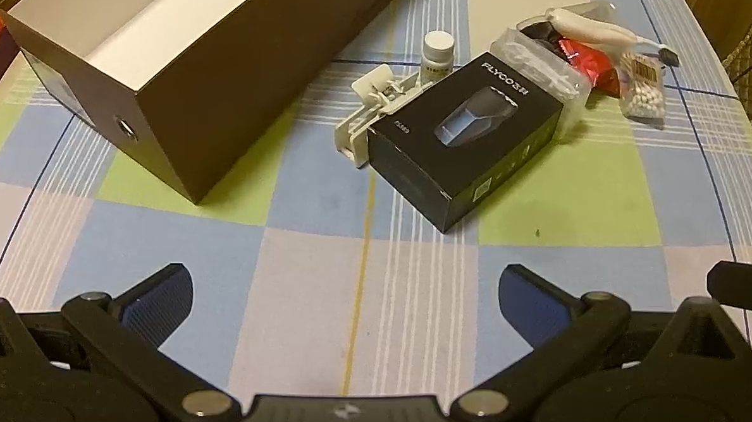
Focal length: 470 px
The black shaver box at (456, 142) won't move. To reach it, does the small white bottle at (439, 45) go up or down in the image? down
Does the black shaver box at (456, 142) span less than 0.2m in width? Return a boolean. True
